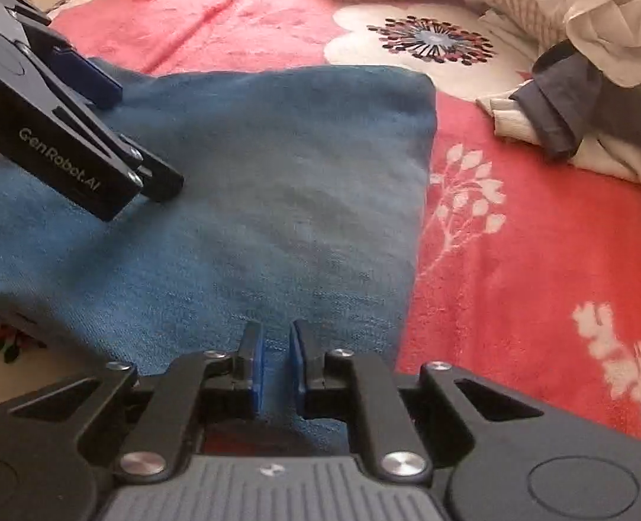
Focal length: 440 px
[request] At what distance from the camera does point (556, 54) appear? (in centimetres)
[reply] I'd estimate 31 centimetres.
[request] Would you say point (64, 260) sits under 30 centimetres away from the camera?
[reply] Yes
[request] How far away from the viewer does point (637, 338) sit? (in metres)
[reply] I'd say 0.19 metres.
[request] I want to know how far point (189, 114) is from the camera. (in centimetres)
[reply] It's roughly 21 centimetres from the lens.
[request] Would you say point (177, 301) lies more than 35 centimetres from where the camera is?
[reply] No
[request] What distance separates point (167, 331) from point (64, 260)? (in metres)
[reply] 0.05 metres
